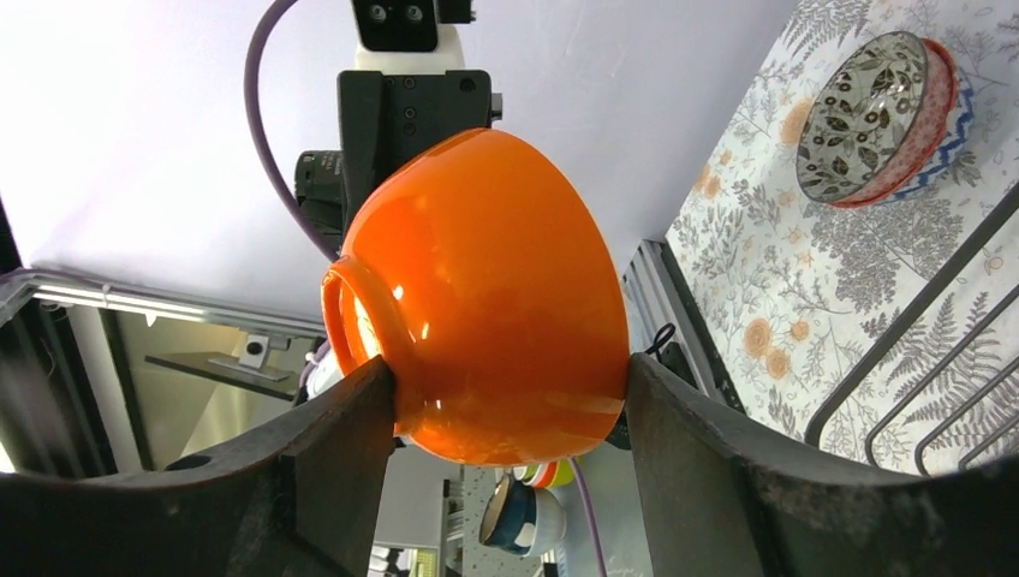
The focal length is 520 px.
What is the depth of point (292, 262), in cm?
82.1
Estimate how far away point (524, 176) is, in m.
0.142
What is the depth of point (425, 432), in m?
0.146
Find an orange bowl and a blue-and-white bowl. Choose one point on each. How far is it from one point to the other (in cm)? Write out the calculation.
Orange bowl: at (472, 291), depth ≈ 13.2 cm
Blue-and-white bowl: at (960, 117), depth ≈ 31.7 cm
Difference in the image plane ≈ 30.6 cm
Depth difference = 31.7 - 13.2 = 18.5 cm
Total distance = √(difference in the image plane² + depth difference²) = √(30.6² + 18.5²) = 35.8 cm
